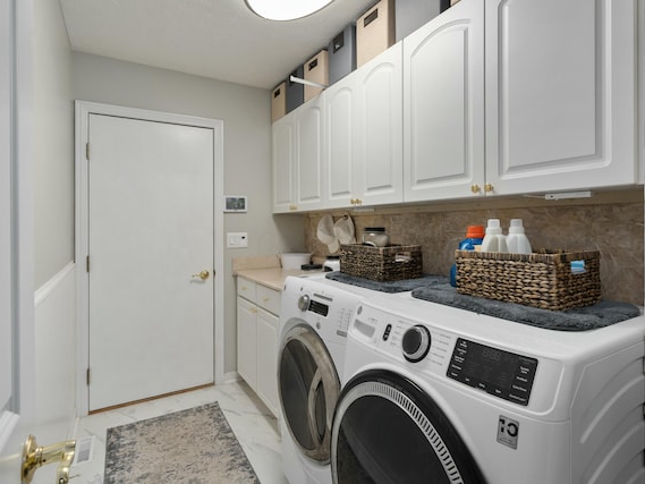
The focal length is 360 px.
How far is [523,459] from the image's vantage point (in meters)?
0.65

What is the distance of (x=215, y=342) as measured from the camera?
283 cm

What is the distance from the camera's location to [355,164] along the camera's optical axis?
1.98 m

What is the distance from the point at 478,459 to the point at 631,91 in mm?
984

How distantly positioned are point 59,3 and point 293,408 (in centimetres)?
231

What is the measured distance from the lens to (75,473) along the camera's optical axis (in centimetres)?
185

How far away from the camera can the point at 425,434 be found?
81 cm

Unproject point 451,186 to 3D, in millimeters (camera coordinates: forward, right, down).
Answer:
(1449, 525, -226)

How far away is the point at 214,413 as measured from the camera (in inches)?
95.2

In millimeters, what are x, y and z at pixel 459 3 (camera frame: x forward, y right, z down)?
(1360, 523, -906)

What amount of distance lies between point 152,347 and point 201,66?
2040mm

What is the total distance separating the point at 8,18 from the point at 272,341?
1.90m

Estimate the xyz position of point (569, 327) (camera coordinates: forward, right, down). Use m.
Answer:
(0.86, 0.60, 0.21)

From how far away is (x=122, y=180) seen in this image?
2498 mm

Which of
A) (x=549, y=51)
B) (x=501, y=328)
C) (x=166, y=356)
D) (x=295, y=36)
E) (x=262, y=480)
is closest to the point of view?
(x=501, y=328)

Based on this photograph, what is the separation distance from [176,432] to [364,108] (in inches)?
86.0

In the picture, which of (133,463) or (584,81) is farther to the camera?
(133,463)

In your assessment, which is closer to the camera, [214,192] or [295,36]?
[295,36]

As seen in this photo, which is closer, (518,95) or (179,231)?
(518,95)

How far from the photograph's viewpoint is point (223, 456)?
197 centimetres

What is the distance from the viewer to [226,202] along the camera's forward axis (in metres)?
2.86

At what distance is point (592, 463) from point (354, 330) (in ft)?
2.09

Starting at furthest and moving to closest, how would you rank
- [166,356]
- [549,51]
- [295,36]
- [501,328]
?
[166,356] > [295,36] > [549,51] > [501,328]
